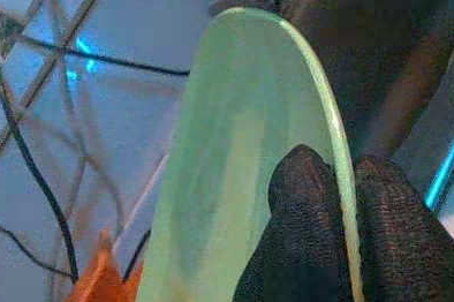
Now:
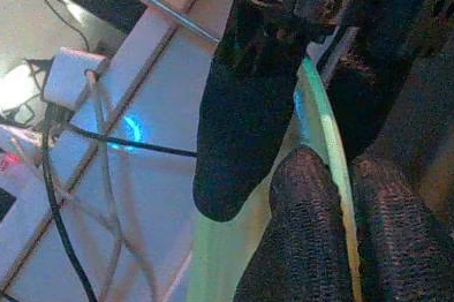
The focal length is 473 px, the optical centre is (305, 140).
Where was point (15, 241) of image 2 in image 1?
out of view
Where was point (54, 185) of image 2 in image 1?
[10, 99]
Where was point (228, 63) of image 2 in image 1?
moved
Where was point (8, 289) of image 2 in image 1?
out of view
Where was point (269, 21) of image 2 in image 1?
moved
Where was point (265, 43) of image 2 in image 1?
moved
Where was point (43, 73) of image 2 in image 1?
out of view
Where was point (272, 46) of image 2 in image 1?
moved
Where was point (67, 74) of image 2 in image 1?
out of view
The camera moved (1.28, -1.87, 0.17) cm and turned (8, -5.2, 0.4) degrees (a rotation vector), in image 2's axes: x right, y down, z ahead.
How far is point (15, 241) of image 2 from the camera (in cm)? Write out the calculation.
In image 1: out of view, so can't triangulate
Estimated depth ≈ 52.6 cm
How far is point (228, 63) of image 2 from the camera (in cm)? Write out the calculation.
In image 1: it moved, so can't triangulate
Estimated depth ≈ 14.5 cm
